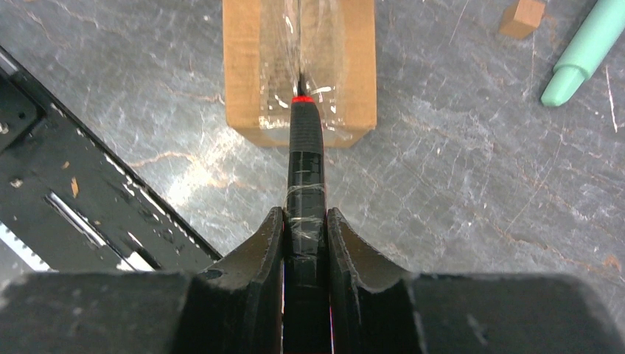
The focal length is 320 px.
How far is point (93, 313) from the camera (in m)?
0.032
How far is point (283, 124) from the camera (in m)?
0.200
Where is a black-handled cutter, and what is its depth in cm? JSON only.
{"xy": [306, 163], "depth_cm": 13.6}
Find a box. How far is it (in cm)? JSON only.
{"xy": [298, 66], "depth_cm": 20.0}
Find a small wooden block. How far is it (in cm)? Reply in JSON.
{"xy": [522, 18], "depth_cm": 30.0}
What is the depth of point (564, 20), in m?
0.327
